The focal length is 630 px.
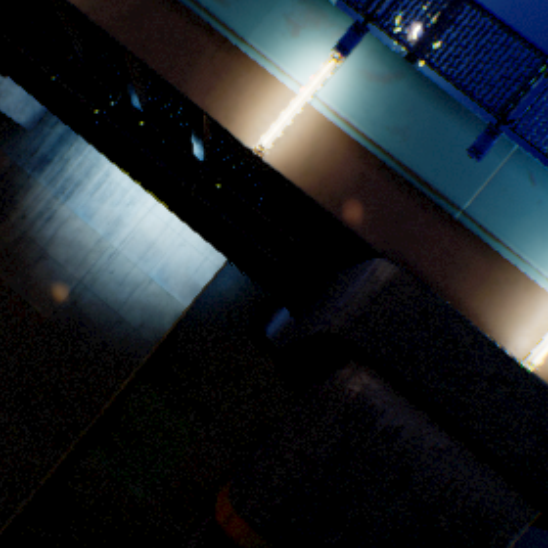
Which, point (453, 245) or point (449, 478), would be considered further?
point (453, 245)

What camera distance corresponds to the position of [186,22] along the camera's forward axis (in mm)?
9761

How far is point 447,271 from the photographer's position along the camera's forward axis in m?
9.92

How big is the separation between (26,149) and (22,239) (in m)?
2.78

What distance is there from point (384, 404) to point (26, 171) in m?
13.9

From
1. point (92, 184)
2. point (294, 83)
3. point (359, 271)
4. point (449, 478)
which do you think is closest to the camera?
point (449, 478)

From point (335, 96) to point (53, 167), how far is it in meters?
11.5

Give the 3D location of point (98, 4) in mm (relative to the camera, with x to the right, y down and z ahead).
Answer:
(-2849, -4362, 9693)

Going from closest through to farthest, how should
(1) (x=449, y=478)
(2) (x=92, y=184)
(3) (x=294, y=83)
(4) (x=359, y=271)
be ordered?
(1) (x=449, y=478) → (3) (x=294, y=83) → (4) (x=359, y=271) → (2) (x=92, y=184)

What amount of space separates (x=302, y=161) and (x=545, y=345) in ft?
14.6

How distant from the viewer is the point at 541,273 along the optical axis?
9965mm

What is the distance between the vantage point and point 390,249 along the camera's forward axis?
9874 mm

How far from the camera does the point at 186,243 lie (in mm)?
18492

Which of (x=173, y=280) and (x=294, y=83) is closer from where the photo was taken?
(x=294, y=83)

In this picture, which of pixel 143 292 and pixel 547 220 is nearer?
pixel 547 220

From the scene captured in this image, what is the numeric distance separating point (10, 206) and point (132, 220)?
3.81 meters

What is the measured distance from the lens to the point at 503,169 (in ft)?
32.6

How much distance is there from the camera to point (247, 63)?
32.2ft

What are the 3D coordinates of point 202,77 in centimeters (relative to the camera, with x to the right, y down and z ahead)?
(-117, -313, 976)

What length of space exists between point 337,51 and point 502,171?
10.0 feet

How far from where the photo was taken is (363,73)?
9854 mm

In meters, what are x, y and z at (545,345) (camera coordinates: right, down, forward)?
(3.86, 1.02, 9.84)

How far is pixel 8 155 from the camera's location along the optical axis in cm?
1824
